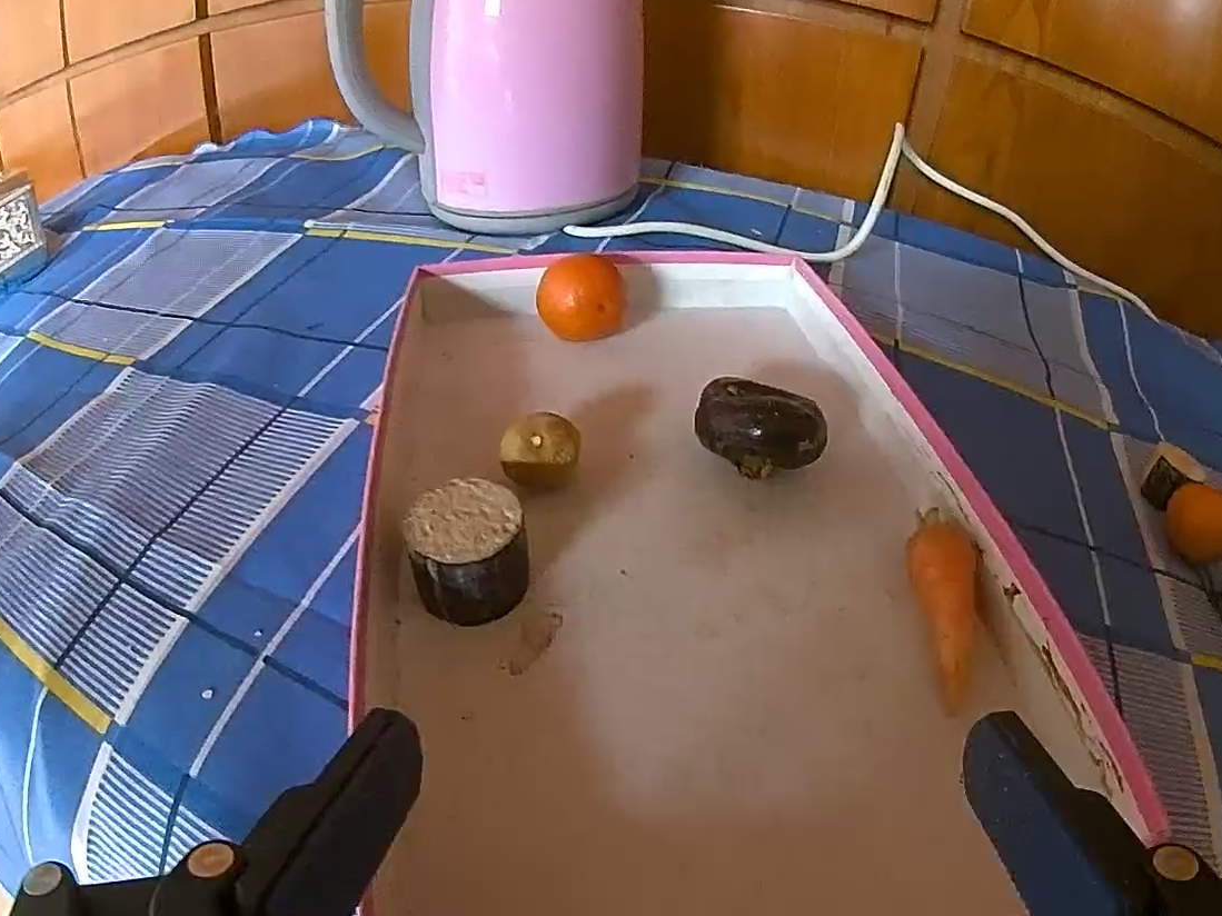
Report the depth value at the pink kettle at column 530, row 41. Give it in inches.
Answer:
11.8 in.
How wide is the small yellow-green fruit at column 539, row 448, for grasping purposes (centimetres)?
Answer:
Around 2.6 cm across.
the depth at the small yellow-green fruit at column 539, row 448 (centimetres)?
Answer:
About 21.4 cm from the camera.
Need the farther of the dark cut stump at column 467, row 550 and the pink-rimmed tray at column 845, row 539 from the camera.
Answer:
Probably the pink-rimmed tray.
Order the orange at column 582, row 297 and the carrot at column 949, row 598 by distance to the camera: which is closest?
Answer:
The carrot is in front.
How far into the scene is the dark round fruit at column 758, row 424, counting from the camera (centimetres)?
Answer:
I'd estimate 22.3 cm.
